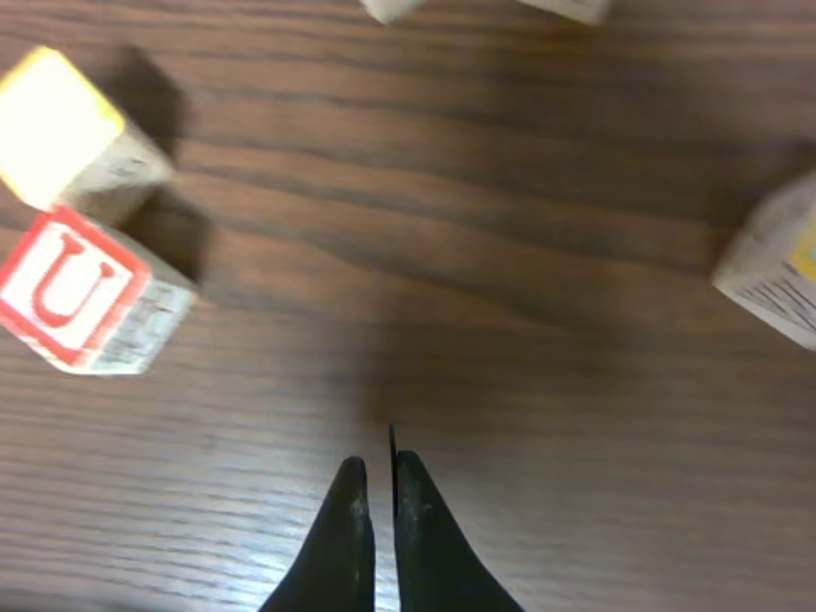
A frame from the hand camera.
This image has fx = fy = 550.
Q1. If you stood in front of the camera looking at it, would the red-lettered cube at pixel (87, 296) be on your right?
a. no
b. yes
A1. b

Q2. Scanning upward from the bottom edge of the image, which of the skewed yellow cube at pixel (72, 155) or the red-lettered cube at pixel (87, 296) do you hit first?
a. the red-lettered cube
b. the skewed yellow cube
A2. a

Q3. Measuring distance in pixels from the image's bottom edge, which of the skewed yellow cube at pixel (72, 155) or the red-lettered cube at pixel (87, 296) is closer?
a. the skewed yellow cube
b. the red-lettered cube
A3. b

